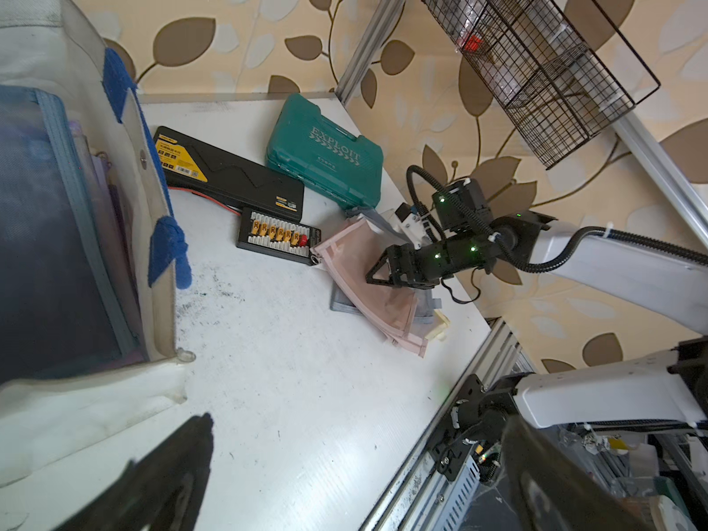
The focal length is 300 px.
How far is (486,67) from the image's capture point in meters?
0.50

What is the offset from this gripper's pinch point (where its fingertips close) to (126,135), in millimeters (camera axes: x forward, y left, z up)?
(149, 187, 150)

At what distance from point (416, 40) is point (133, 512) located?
2.733 ft

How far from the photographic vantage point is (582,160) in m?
0.55

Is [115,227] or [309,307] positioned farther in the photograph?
[309,307]

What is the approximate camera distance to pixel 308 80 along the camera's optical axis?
2.396ft

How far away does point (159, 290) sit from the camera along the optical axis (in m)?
0.21

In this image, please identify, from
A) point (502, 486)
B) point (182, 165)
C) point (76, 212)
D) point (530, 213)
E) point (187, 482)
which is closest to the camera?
point (187, 482)

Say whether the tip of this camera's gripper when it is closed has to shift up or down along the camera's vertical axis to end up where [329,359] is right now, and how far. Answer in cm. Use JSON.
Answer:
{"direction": "down", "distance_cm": 9.3}

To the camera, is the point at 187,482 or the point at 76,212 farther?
the point at 76,212

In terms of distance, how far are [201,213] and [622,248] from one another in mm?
559

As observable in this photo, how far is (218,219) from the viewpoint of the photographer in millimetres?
484

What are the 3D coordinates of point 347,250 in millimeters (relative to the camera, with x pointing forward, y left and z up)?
(543, 12, 25)

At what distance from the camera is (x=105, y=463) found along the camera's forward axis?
0.32 m

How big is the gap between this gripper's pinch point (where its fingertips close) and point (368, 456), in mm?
414

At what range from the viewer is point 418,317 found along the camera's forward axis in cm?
57.5

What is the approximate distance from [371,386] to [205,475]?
0.43 meters

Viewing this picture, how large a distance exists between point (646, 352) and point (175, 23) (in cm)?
101.3

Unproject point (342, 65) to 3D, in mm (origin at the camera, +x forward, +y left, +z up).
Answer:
(755, 29, 478)

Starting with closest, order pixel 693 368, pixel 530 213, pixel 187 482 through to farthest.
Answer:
pixel 187 482 < pixel 693 368 < pixel 530 213

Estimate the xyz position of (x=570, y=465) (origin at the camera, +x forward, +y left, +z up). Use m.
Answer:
(0.071, -0.052, -0.045)

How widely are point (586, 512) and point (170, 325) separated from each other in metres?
0.21

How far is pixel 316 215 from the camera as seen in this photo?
585 mm

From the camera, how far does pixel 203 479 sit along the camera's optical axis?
9.1 centimetres

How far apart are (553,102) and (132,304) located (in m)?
0.65

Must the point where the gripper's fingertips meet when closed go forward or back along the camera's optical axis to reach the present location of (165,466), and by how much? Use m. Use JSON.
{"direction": "back", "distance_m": 0.022}
